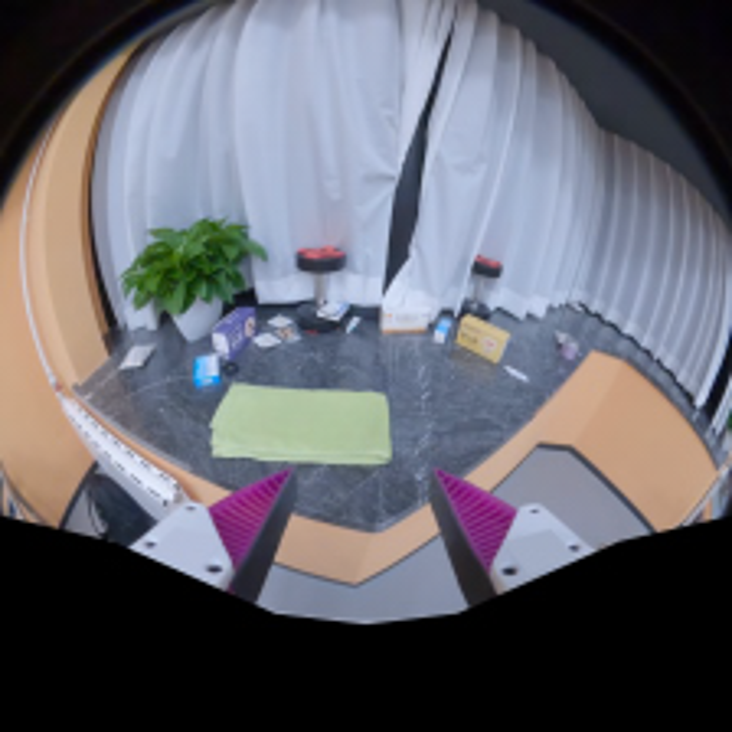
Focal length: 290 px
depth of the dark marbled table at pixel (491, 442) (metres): 0.62
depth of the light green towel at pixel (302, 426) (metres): 0.59
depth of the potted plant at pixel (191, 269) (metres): 0.65
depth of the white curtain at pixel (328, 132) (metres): 0.60
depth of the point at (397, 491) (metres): 0.51
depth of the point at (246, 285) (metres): 0.97
